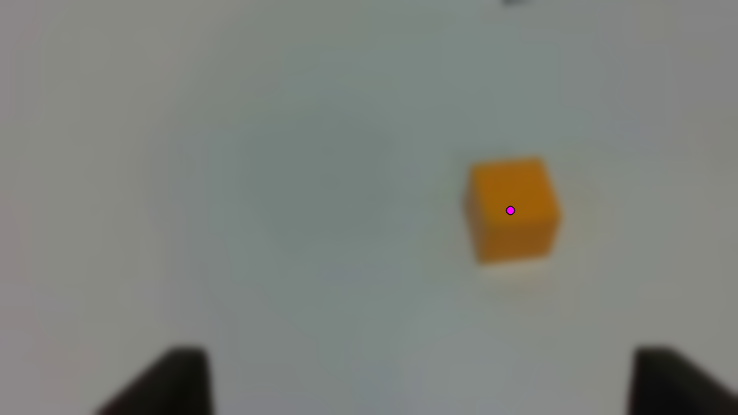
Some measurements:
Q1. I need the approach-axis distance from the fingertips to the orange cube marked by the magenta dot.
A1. Close to 187 mm.

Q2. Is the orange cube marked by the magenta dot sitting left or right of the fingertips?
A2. Going by the photo, right.

